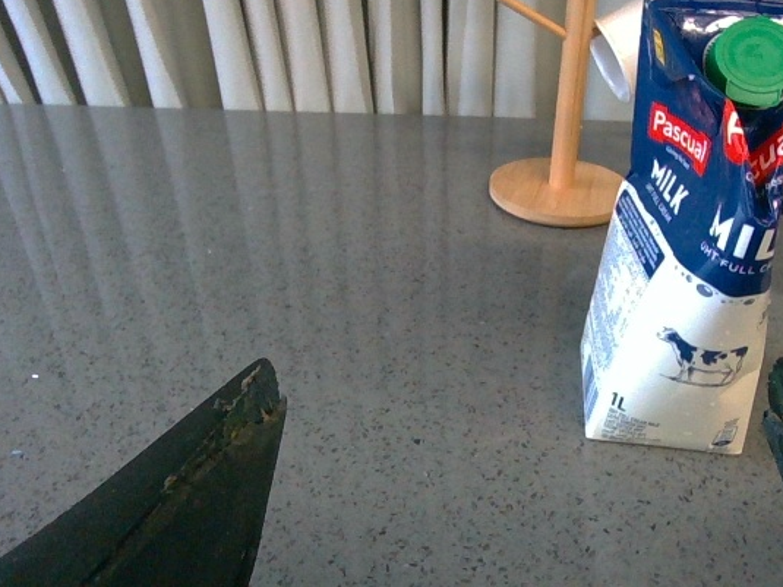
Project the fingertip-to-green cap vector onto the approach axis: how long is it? 5.0 inches
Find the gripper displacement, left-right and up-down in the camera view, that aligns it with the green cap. 3.6 inches right / 1.0 inches up
